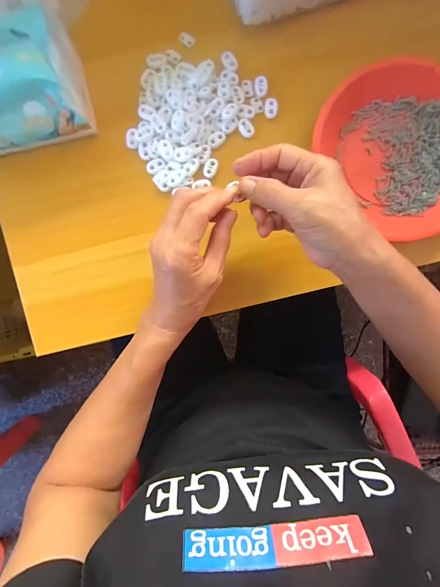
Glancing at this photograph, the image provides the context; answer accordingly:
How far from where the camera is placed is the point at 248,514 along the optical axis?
19.0cm

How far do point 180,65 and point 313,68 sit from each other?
16.4 cm

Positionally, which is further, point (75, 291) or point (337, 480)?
point (75, 291)

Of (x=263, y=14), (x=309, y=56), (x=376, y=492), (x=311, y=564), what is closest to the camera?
(x=311, y=564)

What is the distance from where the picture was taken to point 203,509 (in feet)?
0.627

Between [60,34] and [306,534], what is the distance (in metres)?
0.474

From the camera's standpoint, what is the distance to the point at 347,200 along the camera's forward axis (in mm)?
231

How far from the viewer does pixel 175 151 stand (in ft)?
1.085

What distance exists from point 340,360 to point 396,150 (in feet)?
1.005

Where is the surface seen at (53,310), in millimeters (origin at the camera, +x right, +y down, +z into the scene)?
(-203, 21, 350)

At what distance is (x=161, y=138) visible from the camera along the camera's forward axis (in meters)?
0.331

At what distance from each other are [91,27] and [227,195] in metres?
0.280

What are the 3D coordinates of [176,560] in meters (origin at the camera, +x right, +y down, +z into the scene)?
(-0.025, 0.154, 0.165)

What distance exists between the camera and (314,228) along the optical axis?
0.235 m

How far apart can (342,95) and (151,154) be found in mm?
224

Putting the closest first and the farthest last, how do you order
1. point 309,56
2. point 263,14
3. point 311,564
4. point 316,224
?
point 311,564 < point 316,224 < point 263,14 < point 309,56

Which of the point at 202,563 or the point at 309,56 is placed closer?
the point at 202,563

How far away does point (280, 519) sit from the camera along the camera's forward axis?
7.32 inches

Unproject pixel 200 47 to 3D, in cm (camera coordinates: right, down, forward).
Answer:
(-2.2, -28.8, 33.7)

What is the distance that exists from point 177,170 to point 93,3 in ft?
0.687

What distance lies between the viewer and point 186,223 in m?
0.237

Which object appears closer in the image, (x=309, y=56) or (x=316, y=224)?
(x=316, y=224)

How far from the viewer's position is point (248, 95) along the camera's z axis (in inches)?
13.32
